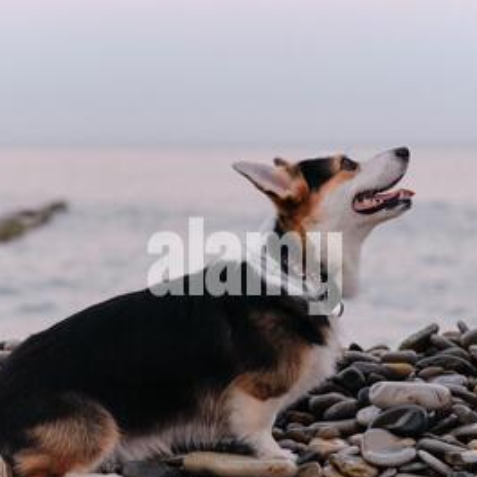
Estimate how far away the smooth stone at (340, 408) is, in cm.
532.8
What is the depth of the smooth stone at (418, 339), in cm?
618.4
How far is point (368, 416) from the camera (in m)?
5.230
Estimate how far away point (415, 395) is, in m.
5.281
